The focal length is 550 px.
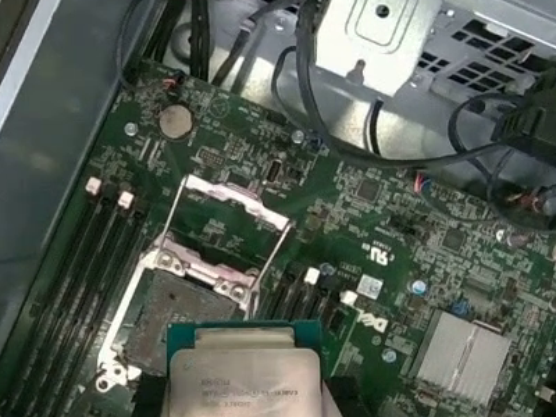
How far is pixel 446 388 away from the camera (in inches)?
13.13

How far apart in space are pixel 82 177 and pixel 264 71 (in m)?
0.131

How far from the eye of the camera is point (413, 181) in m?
0.342

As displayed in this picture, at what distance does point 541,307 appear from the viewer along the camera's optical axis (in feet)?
1.145

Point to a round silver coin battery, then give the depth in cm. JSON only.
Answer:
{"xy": [177, 121], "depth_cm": 32.2}

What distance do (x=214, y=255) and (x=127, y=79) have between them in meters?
0.118

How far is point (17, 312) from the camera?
31.7 centimetres

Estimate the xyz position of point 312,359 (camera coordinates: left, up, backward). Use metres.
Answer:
(-0.009, -0.043, -0.161)

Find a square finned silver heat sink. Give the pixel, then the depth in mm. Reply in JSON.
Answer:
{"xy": [464, 356], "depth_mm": 334}

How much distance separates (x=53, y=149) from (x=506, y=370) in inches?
11.34

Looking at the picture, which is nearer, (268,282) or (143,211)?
(143,211)

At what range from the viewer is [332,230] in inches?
13.26

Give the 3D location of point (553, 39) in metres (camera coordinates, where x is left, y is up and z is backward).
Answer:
(-0.129, 0.080, -0.270)

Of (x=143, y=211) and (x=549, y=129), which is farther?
(x=143, y=211)

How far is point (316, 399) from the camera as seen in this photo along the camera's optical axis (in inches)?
6.27

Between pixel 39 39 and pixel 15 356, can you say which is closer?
pixel 39 39

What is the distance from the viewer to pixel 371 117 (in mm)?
344

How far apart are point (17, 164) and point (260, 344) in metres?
0.136

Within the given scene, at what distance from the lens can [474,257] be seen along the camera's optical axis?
34.5 centimetres
